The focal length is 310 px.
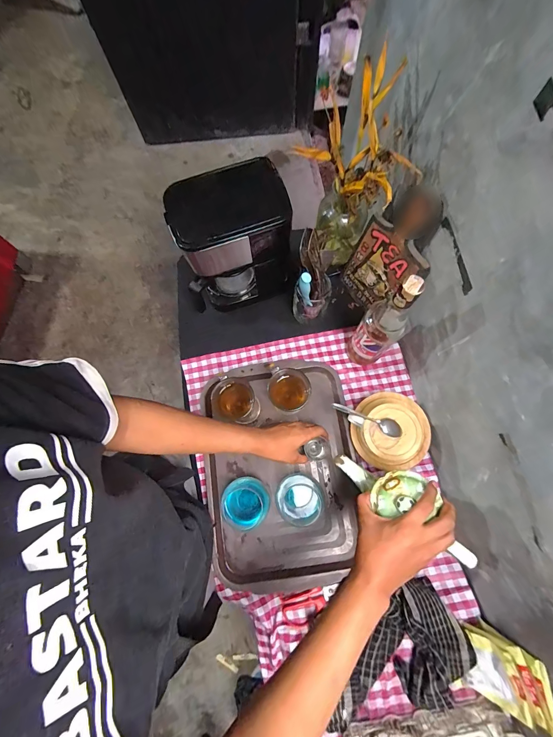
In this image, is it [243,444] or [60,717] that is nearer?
[60,717]

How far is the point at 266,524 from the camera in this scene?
2.023 feet

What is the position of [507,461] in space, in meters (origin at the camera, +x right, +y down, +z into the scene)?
(0.323, 0.130, 0.432)

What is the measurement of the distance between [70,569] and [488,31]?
0.68 m

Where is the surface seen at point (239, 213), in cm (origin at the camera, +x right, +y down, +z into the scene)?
(-6.2, -25.8, 51.4)

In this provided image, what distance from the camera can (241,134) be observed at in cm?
189.4

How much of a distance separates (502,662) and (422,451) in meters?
0.32

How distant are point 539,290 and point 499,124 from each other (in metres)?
0.20

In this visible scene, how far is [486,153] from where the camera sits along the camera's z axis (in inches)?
15.04

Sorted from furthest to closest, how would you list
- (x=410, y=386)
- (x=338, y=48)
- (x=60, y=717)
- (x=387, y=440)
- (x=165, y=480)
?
1. (x=338, y=48)
2. (x=410, y=386)
3. (x=387, y=440)
4. (x=165, y=480)
5. (x=60, y=717)

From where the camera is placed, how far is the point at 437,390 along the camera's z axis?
582mm

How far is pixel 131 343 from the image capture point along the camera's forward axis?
5.006 ft

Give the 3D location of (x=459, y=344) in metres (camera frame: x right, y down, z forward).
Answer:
(0.293, -0.039, 0.493)

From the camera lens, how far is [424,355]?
61.3 centimetres

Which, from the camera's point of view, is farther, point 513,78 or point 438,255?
point 438,255

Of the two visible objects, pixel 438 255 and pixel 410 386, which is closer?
pixel 438 255

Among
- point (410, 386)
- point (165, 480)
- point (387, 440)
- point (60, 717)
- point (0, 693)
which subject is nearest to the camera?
point (0, 693)

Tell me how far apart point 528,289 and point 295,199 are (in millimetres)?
1790

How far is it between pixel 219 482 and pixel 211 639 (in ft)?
3.33

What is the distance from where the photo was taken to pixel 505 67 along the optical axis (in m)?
0.34

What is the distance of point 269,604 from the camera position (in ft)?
1.89

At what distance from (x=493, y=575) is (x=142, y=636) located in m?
0.53

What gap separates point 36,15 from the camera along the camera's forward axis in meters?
1.48
